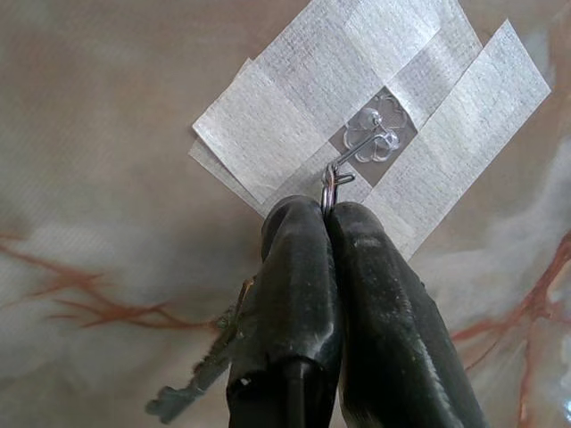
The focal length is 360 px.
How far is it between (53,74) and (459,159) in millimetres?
129

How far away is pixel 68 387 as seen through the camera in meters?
0.126

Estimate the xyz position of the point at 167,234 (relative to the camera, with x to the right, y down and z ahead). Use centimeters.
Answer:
(-3.7, 0.9, 11.3)

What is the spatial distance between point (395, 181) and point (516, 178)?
5.4cm

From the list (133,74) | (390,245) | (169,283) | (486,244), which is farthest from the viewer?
(486,244)

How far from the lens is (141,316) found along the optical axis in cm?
12.2

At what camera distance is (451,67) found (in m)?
0.117

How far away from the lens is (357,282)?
0.205 ft

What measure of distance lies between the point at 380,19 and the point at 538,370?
0.208 meters

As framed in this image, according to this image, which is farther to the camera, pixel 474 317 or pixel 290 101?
pixel 474 317

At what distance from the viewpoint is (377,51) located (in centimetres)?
10.9

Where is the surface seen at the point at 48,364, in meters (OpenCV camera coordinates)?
(-0.079, 0.054, 0.121)

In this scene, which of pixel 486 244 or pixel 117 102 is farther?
pixel 486 244

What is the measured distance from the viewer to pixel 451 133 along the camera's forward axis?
0.125 meters

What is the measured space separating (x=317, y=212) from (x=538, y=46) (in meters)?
0.099

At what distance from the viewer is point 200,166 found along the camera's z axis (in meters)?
0.108

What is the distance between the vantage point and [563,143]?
0.140 m
